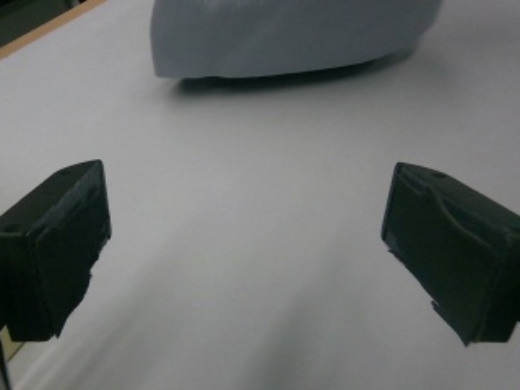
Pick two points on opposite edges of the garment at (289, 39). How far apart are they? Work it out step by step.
Physical size ≈ 18.6 cm
Edges: (151, 39), (416, 39)
Size in pixels = 416 − 151 = 265 px
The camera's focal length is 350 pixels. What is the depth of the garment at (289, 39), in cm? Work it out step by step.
Distance = focal length × physical size ÷ size in pixels = 350 × 18.6 ÷ 265 = 24.6 cm
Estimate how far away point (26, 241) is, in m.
0.07
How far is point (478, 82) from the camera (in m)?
0.22
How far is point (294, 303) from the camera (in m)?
0.15
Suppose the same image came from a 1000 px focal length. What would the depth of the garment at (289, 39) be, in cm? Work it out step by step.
Distance = focal length × physical size ÷ size in pixels = 1000 × 18.6 ÷ 265 = 70.2 cm
